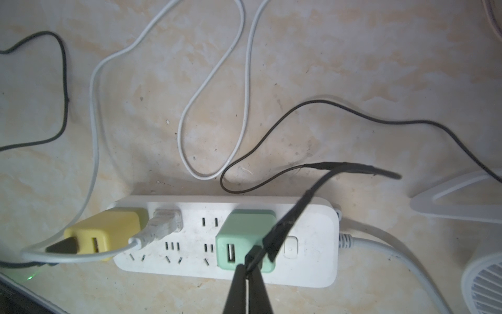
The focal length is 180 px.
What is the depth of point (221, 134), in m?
0.177
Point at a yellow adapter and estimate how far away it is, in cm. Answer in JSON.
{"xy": [103, 232], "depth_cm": 13.2}
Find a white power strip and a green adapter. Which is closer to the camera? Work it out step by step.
White power strip: at (183, 254), depth ≈ 17.3 cm
Green adapter: at (248, 225), depth ≈ 13.2 cm
Compare the depths: 13.2 < 17.3
Answer: green adapter
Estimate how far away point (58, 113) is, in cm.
20.4
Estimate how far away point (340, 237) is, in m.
0.165
